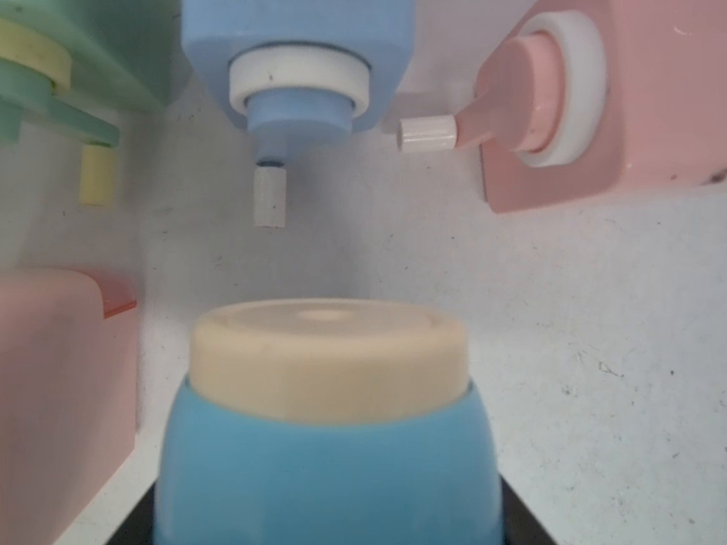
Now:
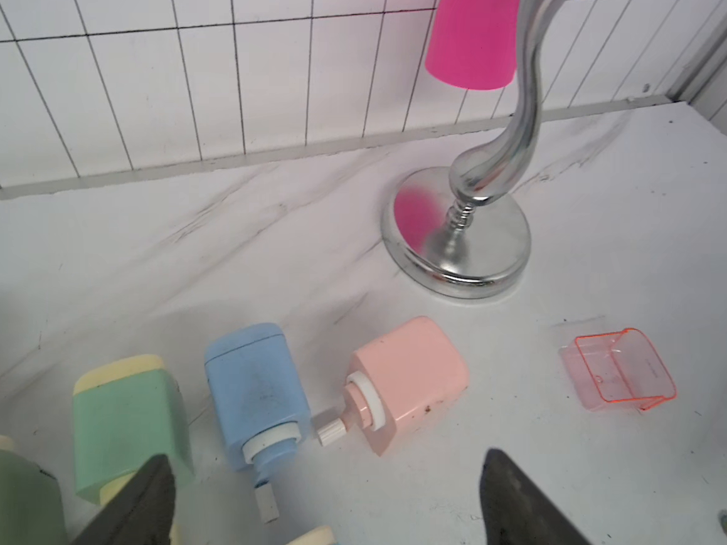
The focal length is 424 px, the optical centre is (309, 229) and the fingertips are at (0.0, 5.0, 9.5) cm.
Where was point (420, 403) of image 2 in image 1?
[703, 156]
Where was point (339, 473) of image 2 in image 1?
[407, 204]
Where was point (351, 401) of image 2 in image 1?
[520, 78]
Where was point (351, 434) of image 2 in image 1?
[459, 155]
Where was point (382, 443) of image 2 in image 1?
[533, 197]
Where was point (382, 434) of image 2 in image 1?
[552, 179]
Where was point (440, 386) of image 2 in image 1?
out of view
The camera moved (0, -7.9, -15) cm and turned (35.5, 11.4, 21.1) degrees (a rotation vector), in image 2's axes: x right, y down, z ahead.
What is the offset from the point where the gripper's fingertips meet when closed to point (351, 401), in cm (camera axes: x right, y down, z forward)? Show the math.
In image 1: (520, 78)
Lens distortion: small, but non-square pixels can throw off triangulation
Depth by eye ≈ 26.4 cm
Right of the camera ≈ 2.6 cm
Down from the camera ≈ 10.0 cm
From the fingertips = (right, down, depth) - fingertips = (2.6, 10.0, 26.4) - (0.0, 5.0, 9.5) = (2.6, 5.0, 16.9) cm
If I closed now, would that point be between the fingertips? no
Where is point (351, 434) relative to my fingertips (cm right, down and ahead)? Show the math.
In image 1: (459, 155)
Lens distortion: small, but non-square pixels can throw off triangulation
Depth by eye ≈ 31.0 cm
Right of the camera ≈ 3.0 cm
Down from the camera ≈ 14.1 cm
From the fingertips = (right, down, depth) - fingertips = (3.0, 14.1, 31.0) - (0.0, 5.0, 9.5) = (3.0, 9.1, 21.5) cm
If I closed now, would that point be between the fingertips? no
